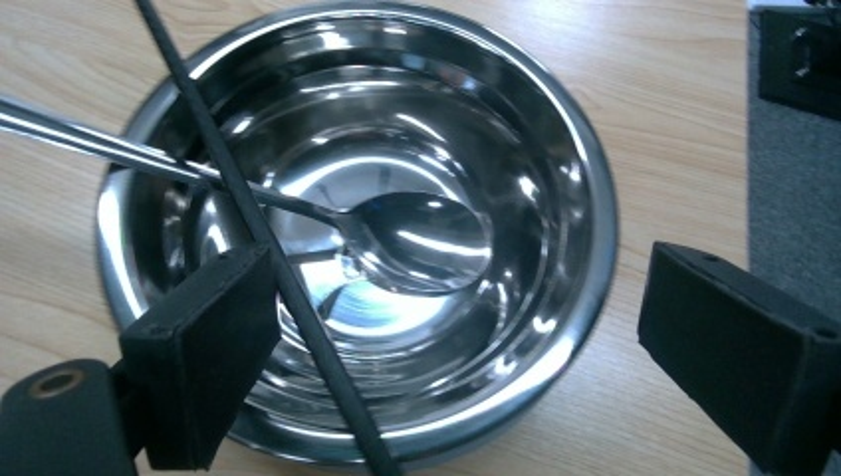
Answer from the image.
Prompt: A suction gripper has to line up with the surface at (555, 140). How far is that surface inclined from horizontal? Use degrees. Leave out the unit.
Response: 68

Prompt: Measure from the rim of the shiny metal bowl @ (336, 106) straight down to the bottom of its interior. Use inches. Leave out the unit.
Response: 1.8

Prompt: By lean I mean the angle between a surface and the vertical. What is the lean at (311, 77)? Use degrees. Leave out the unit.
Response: 24

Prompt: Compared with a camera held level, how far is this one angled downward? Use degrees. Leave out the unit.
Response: 67

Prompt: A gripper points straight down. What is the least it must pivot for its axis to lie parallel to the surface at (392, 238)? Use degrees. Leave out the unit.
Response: 70

